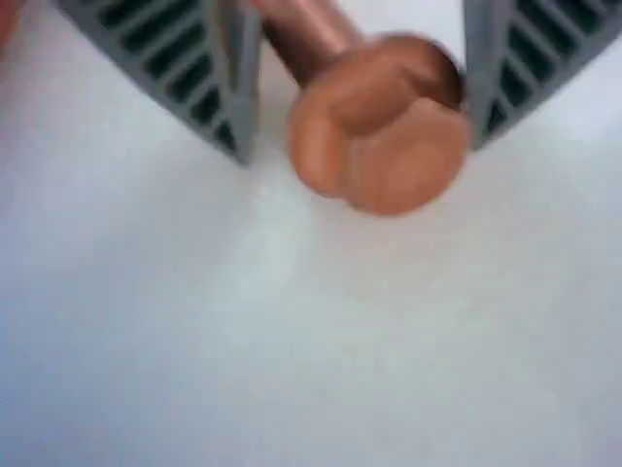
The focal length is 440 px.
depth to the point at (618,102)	4.9 inches
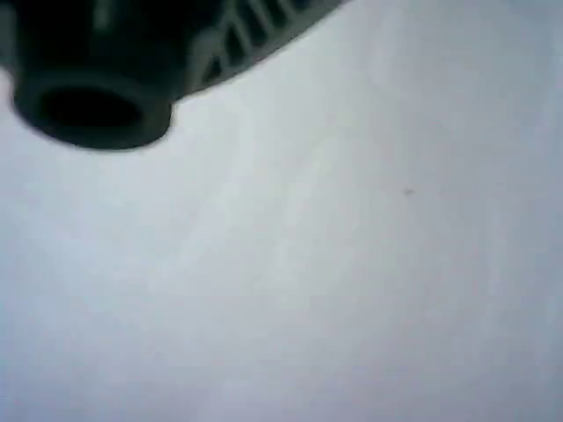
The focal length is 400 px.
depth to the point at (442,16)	7.4 inches
